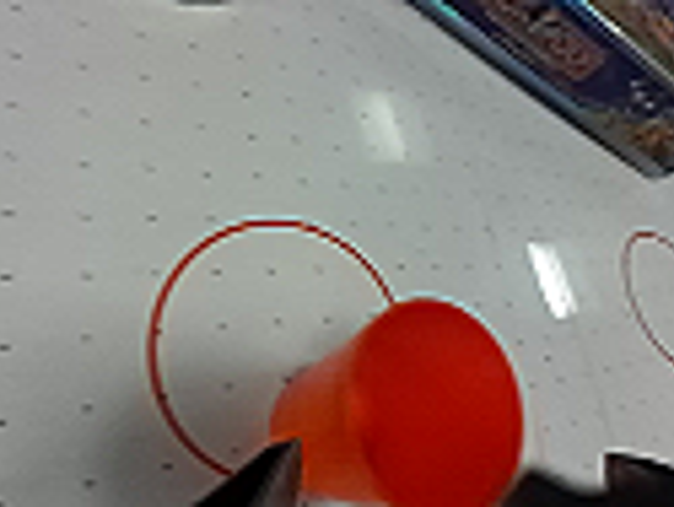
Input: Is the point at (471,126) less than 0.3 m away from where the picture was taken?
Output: no
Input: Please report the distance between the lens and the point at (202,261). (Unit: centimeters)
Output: 22.5 cm.
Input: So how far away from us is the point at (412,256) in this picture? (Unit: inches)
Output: The point at (412,256) sits about 11.1 in away.
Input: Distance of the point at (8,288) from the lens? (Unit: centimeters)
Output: Its depth is about 18.9 cm.
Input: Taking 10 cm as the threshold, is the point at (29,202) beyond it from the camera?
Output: yes
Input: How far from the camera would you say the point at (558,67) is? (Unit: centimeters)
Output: The point at (558,67) sits about 38.3 cm away.
